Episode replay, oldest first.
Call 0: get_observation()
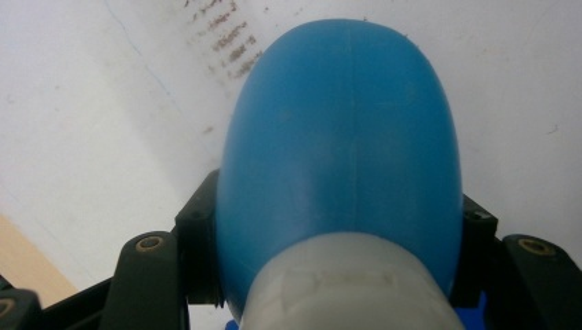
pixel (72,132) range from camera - 24 cm
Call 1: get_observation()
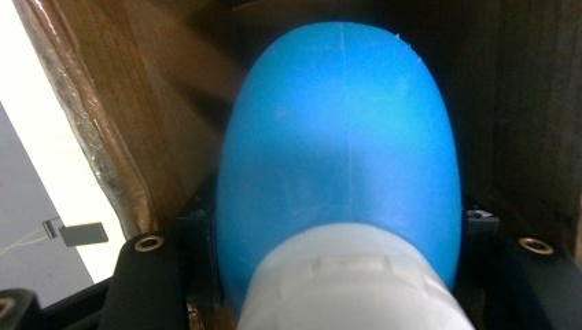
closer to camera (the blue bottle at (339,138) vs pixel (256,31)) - the blue bottle at (339,138)
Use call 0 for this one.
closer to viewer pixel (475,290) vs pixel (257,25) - pixel (475,290)
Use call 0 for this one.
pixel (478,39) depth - 20 cm
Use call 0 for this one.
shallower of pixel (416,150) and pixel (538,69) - pixel (416,150)
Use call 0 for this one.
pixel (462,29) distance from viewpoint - 20 cm
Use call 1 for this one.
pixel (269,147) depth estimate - 7 cm
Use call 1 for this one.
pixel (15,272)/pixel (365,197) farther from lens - pixel (15,272)
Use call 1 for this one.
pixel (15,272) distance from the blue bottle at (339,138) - 157 cm
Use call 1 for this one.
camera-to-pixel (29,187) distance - 102 cm
